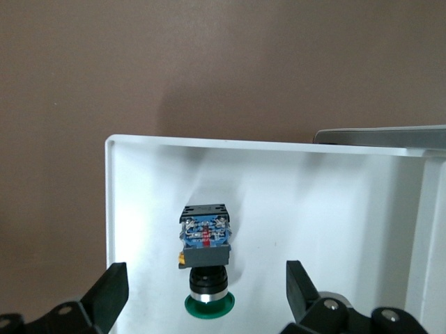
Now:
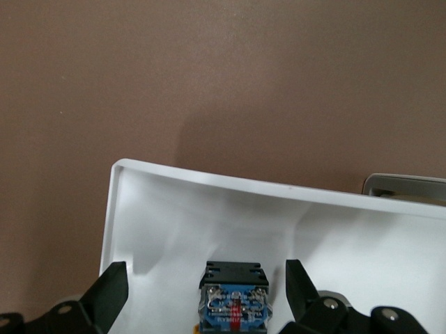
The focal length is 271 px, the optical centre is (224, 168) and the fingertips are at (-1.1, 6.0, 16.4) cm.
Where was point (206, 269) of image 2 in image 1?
[184, 210]
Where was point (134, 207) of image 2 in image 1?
[127, 170]
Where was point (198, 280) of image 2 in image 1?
[180, 220]
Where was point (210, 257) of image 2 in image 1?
[188, 202]
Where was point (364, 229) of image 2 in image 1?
[300, 171]
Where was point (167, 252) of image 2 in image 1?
[155, 202]
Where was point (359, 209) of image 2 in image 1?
[294, 152]
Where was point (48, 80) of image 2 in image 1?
[40, 77]
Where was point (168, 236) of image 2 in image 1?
[155, 191]
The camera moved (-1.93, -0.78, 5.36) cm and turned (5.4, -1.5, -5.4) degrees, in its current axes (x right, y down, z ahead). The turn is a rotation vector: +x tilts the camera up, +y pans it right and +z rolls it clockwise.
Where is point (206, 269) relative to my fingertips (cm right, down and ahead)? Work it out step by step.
Same point in image 1: (184, 210)
Lens distortion: small
Corrected for the turn = (184, 210) rotated by (-5.4, 1.5, 5.4) degrees = (186, 233)
Shift in y = 233 − 269 = -36 px
Pixels from centre = 233 − 168 = 65 px
Depth = (focal length × move down − pixels from centre × move ahead) / shift = (271 × (-0.78) − 65 × 5.36) / (-36) = (-211.38 − 348.4) / (-36) = -559.78 / (-36) = 15.5 cm
Right of the camera = (x − centre x) × depth / focal length = (206 − 224) × 15.5 / 271 = -1.0 cm
Down from the camera = (y − centre y) × depth / focal length = (269 − 168) × 15.5 / 271 = 5.8 cm
From the fingertips = (right, down, depth) − fingertips = (-1.0, 5.8, 15.5) − (-1.1, 6.0, 16.4) = (0.1, -0.2, -0.9) cm
Between the fingers? yes
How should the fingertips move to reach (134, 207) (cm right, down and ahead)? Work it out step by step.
Same point in image 1: (127, 170)
Lens distortion: small
Corrected for the turn = (127, 170) rotated by (-5.4, 1.5, 5.4) degrees = (134, 187)
Shift in y = 187 − 207 = -20 px
Pixels from centre = 187 − 168 = 19 px
Depth = (focal length × move down − pixels from centre × move ahead) / shift = (271 × (-0.78) − 19 × 5.36) / (-20) = (-211.38 − 101.84) / (-20) = -313.22 / (-20) = 15.7 cm
Right of the camera = (x − centre x) × depth / focal length = (134 − 224) × 15.7 / 271 = -5.2 cm
Down from the camera = (y − centre y) × depth / focal length = (207 − 168) × 15.7 / 271 = 2.3 cm
From the fingertips = (right, down, depth) − fingertips = (-5.2, 2.3, 15.7) − (-1.1, 6.0, 16.4) = (-4.1, -3.7, -0.7) cm
Between the fingers? no
